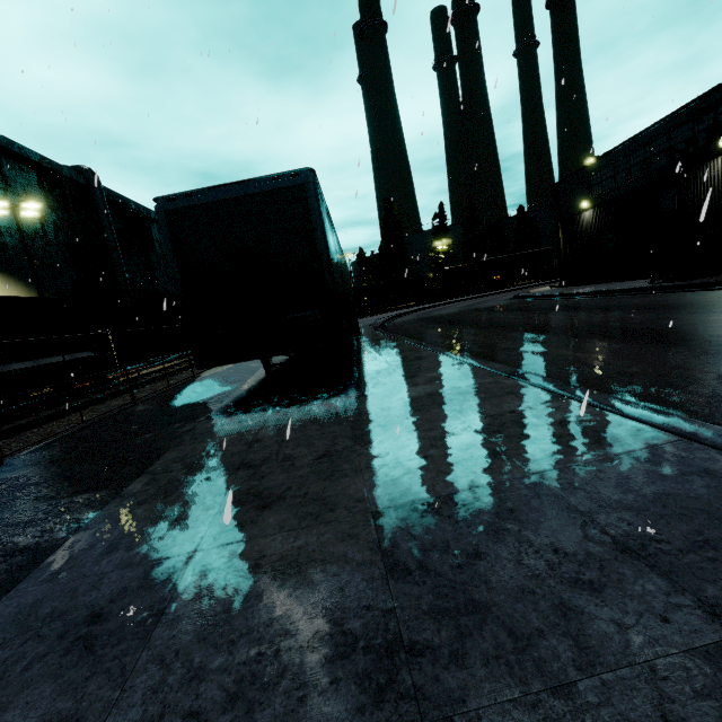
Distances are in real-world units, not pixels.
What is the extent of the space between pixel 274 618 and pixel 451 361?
6265 mm

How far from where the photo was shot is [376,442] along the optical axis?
3.88 m

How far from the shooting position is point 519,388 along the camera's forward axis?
4.84 meters

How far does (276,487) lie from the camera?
10.7 ft

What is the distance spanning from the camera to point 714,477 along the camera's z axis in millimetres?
2279

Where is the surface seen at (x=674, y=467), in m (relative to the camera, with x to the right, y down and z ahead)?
(2.14, 0.73, 2.46)

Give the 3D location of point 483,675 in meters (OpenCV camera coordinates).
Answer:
(0.47, 1.20, 1.38)

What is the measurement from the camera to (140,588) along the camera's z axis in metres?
2.24

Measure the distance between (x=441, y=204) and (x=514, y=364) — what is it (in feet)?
200

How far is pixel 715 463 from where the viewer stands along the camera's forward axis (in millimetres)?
2428

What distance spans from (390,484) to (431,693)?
63.2 inches

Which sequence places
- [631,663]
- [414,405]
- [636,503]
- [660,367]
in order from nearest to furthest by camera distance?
[631,663], [636,503], [414,405], [660,367]

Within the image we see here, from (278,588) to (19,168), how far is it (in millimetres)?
34548

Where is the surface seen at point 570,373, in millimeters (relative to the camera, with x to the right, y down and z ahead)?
(3480, 216, 6004)

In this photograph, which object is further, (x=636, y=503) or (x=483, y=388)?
(x=483, y=388)

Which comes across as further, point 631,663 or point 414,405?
point 414,405

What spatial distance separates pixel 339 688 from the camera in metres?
1.43

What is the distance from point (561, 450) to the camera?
2.98m

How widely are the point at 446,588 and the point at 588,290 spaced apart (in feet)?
76.1

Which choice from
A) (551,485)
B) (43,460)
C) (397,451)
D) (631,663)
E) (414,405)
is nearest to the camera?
(631,663)

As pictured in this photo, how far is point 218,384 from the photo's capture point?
12906mm

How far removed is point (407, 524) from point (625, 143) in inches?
1070

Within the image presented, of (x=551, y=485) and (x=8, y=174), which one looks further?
(x=8, y=174)
